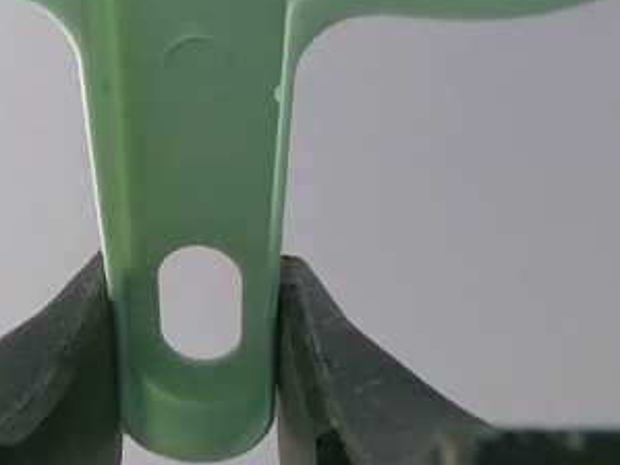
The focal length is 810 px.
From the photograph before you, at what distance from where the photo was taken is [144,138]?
104 mm

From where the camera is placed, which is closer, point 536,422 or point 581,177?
point 581,177

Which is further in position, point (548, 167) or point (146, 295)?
point (548, 167)

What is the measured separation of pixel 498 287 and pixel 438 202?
0.178ft

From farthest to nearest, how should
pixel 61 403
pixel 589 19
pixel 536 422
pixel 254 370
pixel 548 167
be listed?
1. pixel 536 422
2. pixel 548 167
3. pixel 589 19
4. pixel 254 370
5. pixel 61 403

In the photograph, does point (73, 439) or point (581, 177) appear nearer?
point (73, 439)

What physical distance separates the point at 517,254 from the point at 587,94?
8.2 centimetres

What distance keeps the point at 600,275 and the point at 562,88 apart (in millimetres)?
96

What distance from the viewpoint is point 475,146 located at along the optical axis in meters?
0.32

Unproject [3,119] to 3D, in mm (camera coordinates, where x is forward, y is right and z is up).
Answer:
(359, -141, 52)

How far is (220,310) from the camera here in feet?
1.34

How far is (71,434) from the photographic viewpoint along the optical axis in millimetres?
84

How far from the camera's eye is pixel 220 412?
5.02 inches

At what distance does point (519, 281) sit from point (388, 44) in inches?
5.05

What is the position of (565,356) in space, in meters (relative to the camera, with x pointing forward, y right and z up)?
(0.392, 0.118, -0.057)

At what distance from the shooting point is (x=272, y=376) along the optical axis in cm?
12.6

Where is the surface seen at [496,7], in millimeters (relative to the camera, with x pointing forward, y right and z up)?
(90, 21, 25)

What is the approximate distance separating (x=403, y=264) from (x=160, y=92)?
27.5 centimetres

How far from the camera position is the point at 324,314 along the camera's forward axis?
0.367 feet

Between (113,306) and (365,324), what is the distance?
0.945ft

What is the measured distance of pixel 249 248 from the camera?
113 millimetres

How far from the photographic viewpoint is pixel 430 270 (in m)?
0.37

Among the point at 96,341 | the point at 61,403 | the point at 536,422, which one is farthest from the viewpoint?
the point at 536,422
